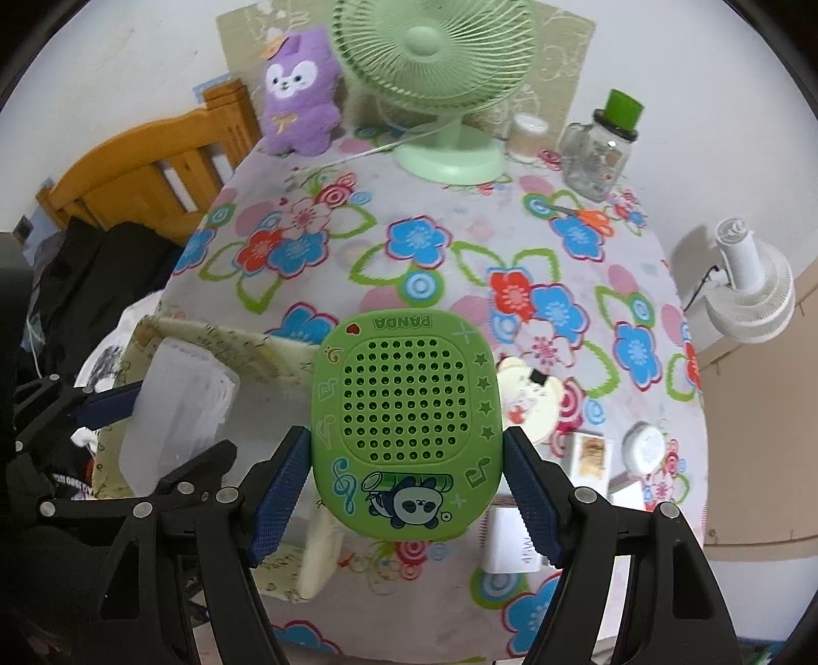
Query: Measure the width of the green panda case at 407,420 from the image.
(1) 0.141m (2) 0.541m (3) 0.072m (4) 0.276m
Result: (3)
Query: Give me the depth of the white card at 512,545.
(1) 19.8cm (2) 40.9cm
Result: (1)
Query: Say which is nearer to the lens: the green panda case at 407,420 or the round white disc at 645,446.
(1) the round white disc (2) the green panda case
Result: (2)
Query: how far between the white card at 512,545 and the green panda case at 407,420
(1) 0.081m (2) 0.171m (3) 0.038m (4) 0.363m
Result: (2)
